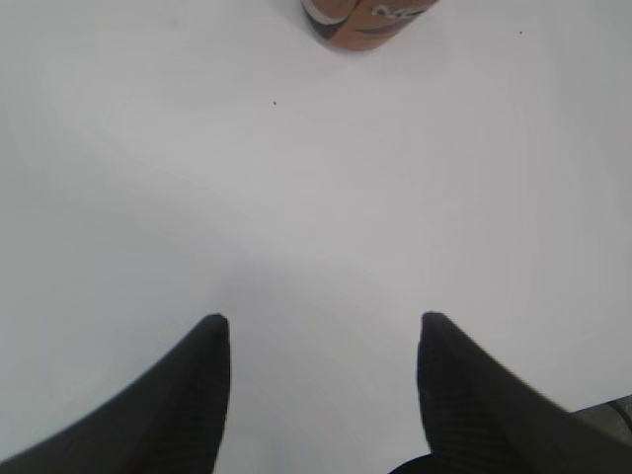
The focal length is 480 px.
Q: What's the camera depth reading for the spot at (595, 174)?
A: About 30.8 centimetres
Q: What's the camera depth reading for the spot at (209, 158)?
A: About 24.6 centimetres
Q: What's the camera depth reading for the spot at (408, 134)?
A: About 27.4 centimetres
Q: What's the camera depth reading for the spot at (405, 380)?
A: About 28.3 centimetres
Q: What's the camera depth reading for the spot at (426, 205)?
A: About 28.0 centimetres
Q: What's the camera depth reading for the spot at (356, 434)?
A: About 27.7 centimetres
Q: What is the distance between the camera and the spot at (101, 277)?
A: About 23.6 centimetres
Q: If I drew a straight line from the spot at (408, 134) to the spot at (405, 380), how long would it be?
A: About 14.2 centimetres
